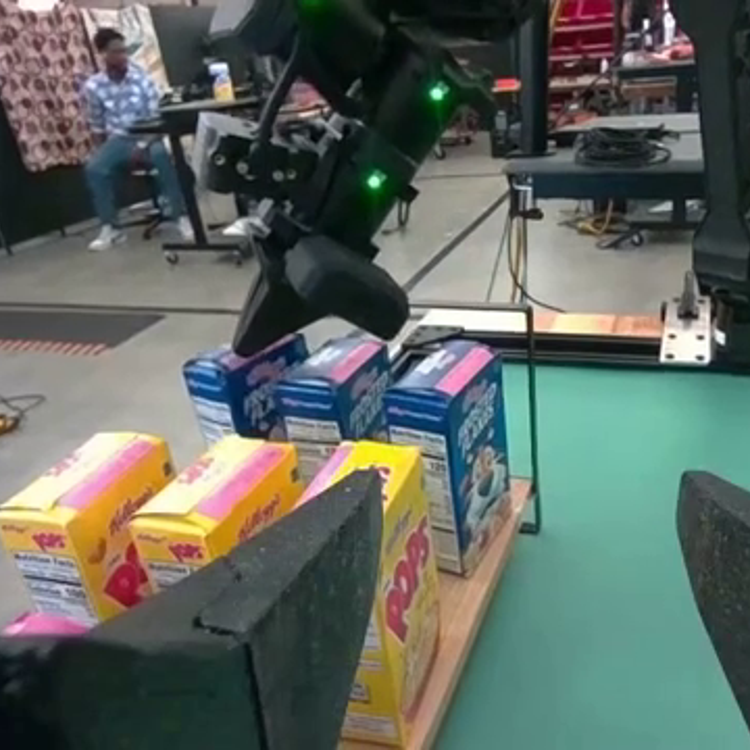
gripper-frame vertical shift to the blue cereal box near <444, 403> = 8 cm down
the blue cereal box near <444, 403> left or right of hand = left
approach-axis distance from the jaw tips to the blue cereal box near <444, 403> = 24 cm
